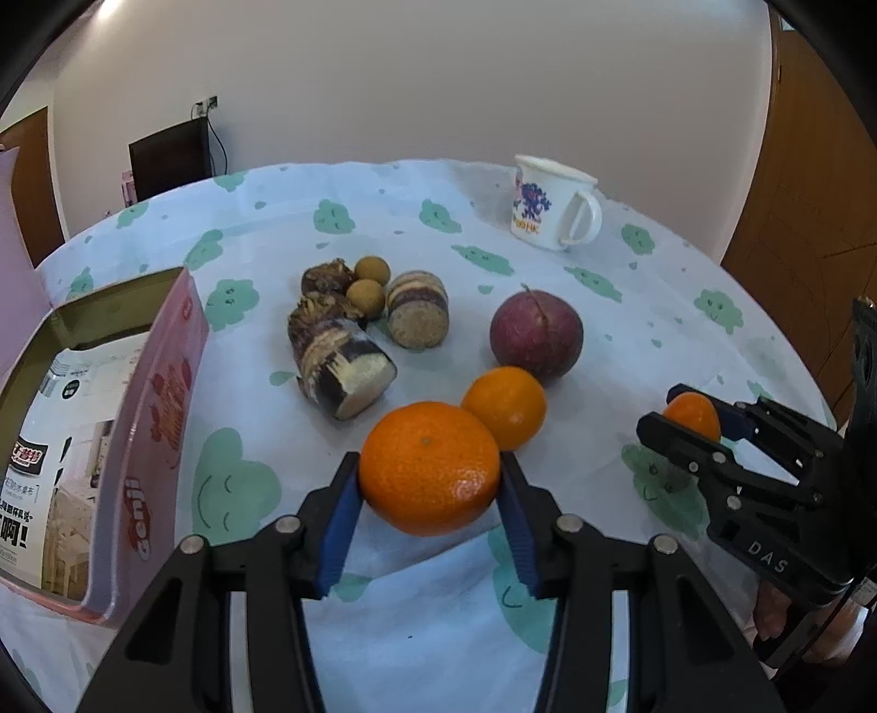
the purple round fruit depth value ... 155mm.
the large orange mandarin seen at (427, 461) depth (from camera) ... 95mm.
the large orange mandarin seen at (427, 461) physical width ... 44mm.
